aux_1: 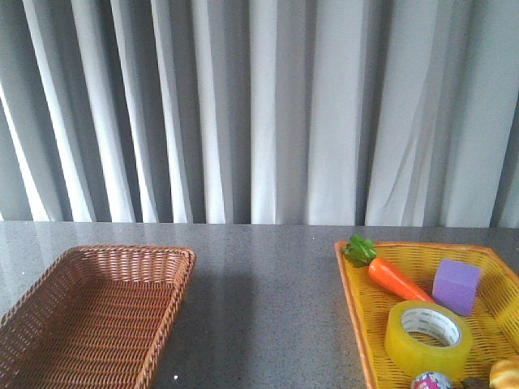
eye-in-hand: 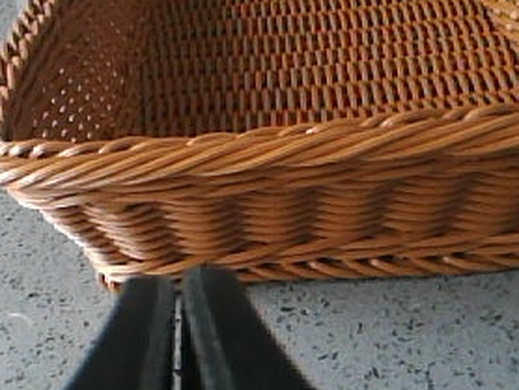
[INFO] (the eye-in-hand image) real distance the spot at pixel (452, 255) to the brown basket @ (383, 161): 63 mm.
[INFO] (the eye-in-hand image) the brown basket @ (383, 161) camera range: 251 mm.
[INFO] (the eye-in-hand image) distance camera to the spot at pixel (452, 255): 300 mm.
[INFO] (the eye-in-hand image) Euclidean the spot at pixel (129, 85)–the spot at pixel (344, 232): 170 mm.
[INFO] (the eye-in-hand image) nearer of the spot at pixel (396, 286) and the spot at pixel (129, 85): The spot at pixel (396, 286).
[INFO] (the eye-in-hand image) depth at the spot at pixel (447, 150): 249 mm.
